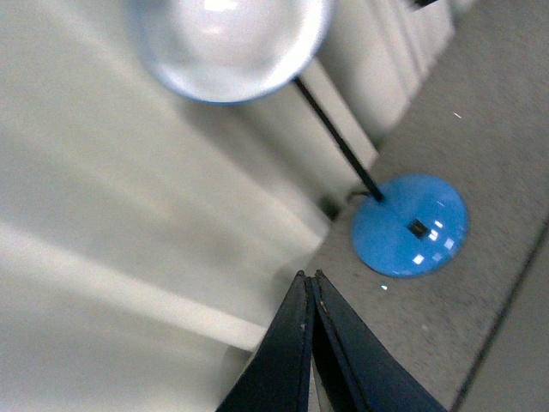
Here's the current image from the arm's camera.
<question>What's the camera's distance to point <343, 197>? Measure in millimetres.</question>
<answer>500 mm.</answer>
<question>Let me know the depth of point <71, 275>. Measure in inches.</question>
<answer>11.7 in.</answer>
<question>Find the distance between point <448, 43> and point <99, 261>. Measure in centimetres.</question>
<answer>62.4 cm.</answer>
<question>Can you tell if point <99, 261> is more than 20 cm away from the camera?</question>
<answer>Yep.</answer>
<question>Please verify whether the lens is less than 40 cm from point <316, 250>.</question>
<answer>Nope.</answer>
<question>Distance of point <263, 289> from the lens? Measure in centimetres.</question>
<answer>45.9 cm.</answer>
